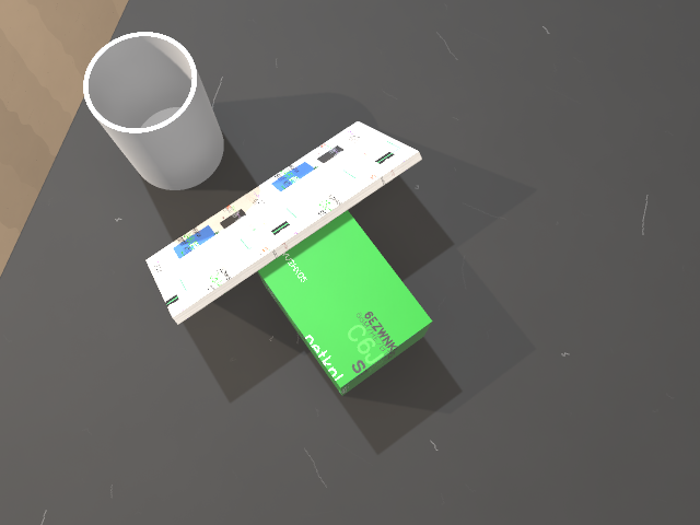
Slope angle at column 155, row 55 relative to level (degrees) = 90
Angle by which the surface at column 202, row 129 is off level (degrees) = 90
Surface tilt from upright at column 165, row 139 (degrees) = 0
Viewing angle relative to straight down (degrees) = 16
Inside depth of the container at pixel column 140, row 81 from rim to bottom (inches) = 3
